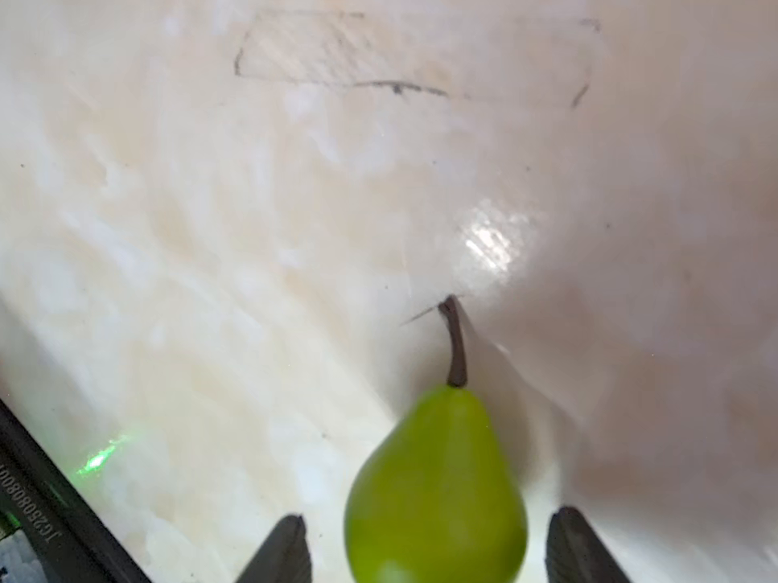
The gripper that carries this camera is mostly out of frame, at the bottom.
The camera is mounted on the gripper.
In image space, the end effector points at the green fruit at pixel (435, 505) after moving up.
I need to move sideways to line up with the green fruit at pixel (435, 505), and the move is 2 millimeters right.
